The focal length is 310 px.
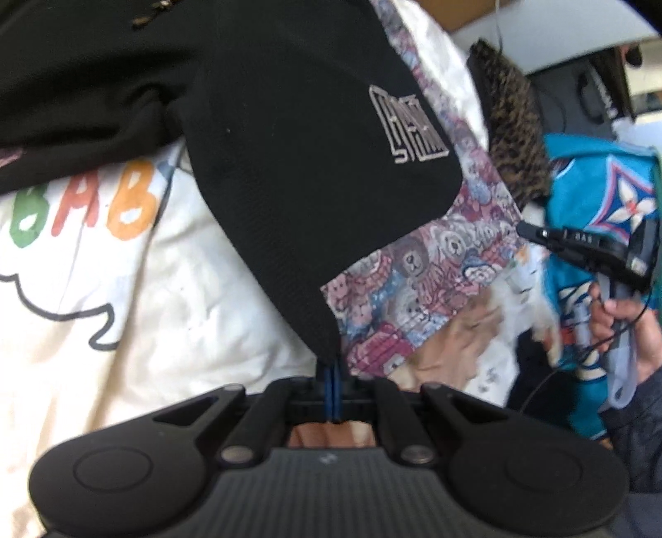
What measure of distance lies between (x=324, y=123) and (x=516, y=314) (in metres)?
0.364

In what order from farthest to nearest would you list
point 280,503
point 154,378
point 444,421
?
1. point 154,378
2. point 444,421
3. point 280,503

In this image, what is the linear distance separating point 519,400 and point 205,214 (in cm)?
45.3

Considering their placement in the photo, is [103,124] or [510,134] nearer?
[103,124]

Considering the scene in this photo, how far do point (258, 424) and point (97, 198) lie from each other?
14.2cm

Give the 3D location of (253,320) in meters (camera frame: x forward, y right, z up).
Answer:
(0.168, -0.042, -0.016)

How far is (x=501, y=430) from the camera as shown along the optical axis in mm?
61

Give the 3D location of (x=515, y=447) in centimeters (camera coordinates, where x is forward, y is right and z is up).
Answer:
(5.3, 4.3, -3.6)

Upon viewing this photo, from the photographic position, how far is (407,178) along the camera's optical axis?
0.242 meters

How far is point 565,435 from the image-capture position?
5.2 centimetres

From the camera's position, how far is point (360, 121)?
0.217m

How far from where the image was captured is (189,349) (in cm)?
14.8

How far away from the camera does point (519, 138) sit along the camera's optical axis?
364 millimetres

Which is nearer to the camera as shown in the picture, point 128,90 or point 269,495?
point 269,495

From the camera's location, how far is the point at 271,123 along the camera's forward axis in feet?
0.567

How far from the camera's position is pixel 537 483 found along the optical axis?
4.0cm

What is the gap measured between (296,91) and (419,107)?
0.160m
